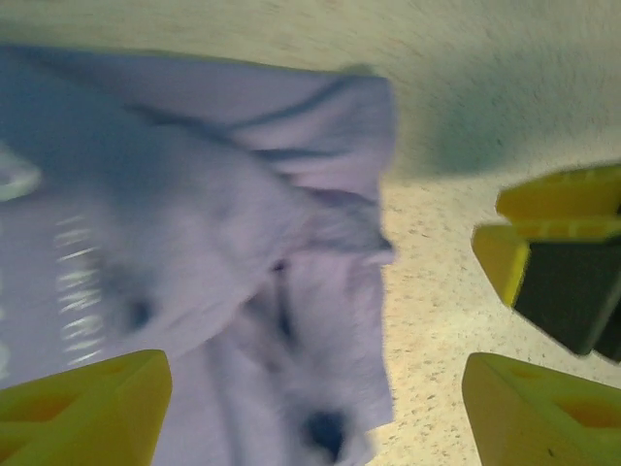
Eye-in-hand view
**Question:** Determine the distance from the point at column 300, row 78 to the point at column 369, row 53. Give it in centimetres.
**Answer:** Approximately 5.5 cm

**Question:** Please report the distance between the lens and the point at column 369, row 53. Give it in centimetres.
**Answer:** Approximately 25.6 cm

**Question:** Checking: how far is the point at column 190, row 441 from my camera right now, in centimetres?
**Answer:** Approximately 22.2 cm

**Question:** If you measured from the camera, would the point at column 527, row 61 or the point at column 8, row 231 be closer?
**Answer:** The point at column 8, row 231

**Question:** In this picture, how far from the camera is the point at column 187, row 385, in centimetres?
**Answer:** Approximately 21.9 cm

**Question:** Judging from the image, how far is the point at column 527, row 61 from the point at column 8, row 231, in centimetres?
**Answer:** Approximately 37.2 cm

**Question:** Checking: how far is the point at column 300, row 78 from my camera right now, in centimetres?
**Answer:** Approximately 23.8 cm

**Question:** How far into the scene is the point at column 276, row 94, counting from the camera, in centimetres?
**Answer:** Approximately 23.3 cm

